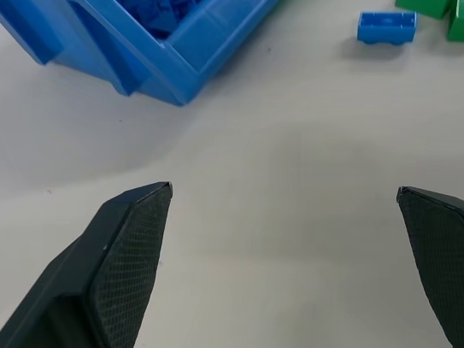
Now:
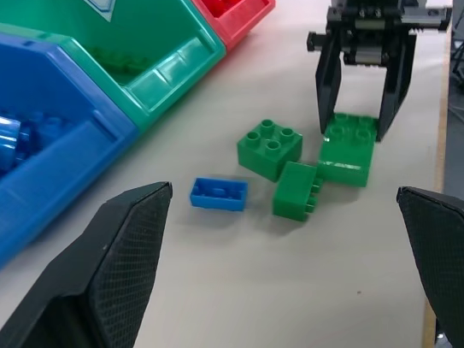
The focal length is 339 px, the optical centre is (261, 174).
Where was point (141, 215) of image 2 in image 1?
on the gripper
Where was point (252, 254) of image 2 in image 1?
[430, 76]
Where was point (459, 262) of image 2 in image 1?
on the gripper
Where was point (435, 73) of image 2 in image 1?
out of view
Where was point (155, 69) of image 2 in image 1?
out of view
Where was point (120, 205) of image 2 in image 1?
on the gripper
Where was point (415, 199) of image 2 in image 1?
on the gripper
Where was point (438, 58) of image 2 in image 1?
out of view
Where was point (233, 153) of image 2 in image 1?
out of view
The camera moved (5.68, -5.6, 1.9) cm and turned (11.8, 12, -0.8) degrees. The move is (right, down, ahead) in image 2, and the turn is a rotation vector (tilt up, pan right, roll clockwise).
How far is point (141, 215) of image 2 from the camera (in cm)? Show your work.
In image 1: it moves with the camera, so can't triangulate
Depth ≈ 7.8 cm
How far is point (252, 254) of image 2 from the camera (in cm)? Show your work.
In image 1: (430, 76)
Lens distortion: small
Without the rotation = (430, 76) rotated by (-11.8, -12, 0.8) degrees = (345, 155)
Parallax in y = 155 - 254 = -99 px
Pixels from centre = 155 - 174 = -19 px
Depth = (focal length * move down - pixels from centre * move ahead) / parallax = (339 * (-5.6) - (-19) * 1.9) / (-99) = (-1898.4 - (-36.1)) / (-99) = -1862.3 / (-99) = 18.8 cm
